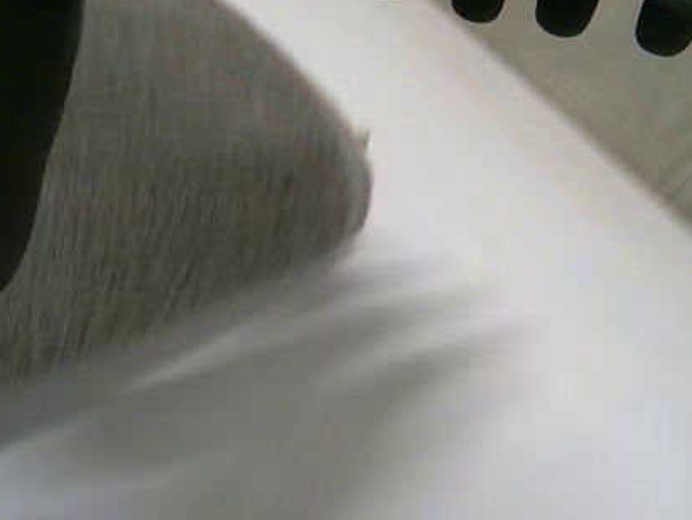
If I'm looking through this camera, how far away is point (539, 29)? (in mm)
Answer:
The depth is 677 millimetres.
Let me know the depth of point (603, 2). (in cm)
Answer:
62.7 centimetres.
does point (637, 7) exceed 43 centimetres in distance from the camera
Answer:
yes
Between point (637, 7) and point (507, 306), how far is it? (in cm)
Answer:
It's about 43.3 centimetres.
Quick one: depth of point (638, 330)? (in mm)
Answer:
Around 368 millimetres.
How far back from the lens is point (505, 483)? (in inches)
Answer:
The camera is 9.0 inches from point (505, 483).
